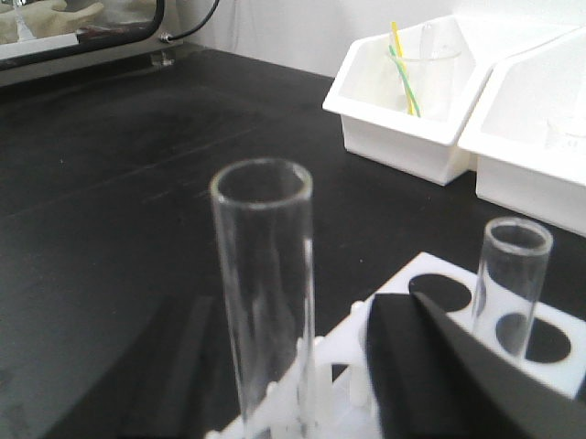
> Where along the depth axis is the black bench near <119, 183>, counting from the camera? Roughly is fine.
about 53 cm
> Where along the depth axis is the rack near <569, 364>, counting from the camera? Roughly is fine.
about 16 cm
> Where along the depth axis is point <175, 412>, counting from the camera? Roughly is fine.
about 7 cm
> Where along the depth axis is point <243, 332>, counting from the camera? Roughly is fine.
about 11 cm
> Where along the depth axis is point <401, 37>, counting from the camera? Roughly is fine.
about 51 cm
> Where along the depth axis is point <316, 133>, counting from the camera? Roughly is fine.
about 64 cm
